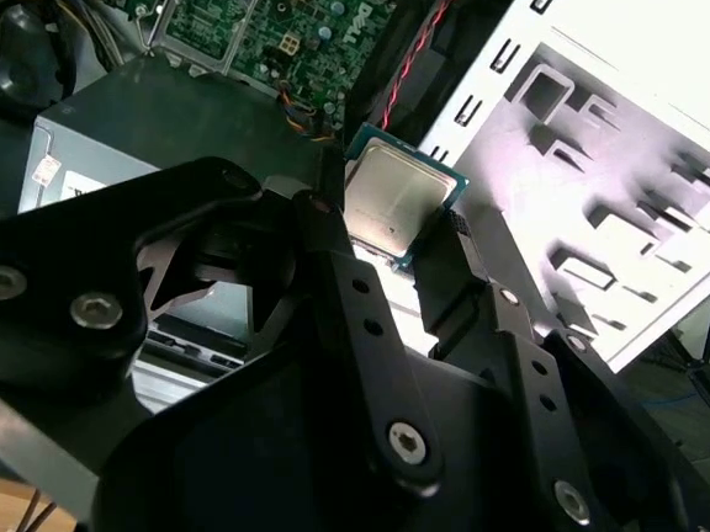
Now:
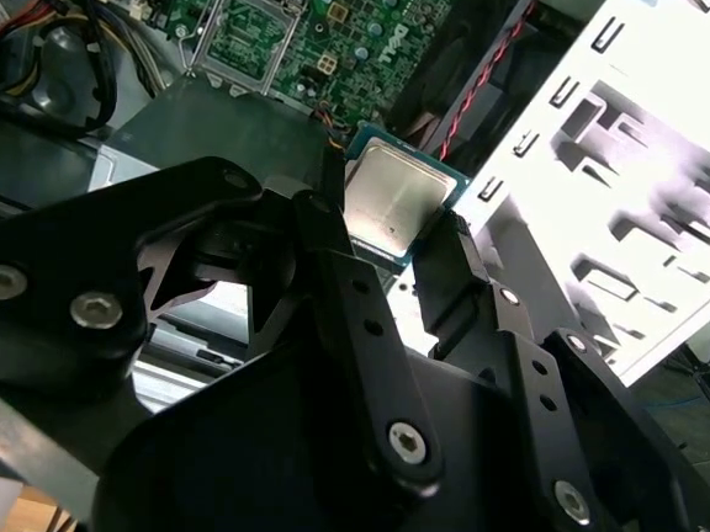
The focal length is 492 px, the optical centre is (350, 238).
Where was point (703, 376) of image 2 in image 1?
[695, 372]
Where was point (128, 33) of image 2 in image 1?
[87, 12]
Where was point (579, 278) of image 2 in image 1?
[556, 267]
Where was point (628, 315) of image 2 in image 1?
[607, 305]
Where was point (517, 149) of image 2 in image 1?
[459, 117]
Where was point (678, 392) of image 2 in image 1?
[673, 389]
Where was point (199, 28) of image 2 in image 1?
[157, 7]
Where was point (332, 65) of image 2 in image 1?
[294, 45]
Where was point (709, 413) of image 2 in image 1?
[704, 410]
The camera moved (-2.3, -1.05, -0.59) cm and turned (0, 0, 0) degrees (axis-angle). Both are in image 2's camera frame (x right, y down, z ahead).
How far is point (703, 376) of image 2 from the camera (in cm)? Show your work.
In image 1: (695, 372)
Lens distortion: small
Corrected for the turn = (695, 372) rotated by (0, 0, 0) degrees = (695, 372)
Disparity in x = 695 - 703 = -8 px, too small to triangulate
Depth ≈ 121.6 cm
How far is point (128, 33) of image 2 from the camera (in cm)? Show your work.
In image 1: (87, 12)
Lens distortion: small
Corrected for the turn = (87, 12) rotated by (0, 0, 0) degrees = (87, 12)
Disparity in x = 87 - 128 = -41 px
Pixels from centre = 87 - 350 = -263 px
Depth = (focal length × move right - pixels from centre × move ahead) / disparity = (492 × (-2.3) - (-263) × (-0.59)) / (-41) = (-1131.6 - 155.17) / (-41) = -1286.77 / (-41) = 31.4 cm
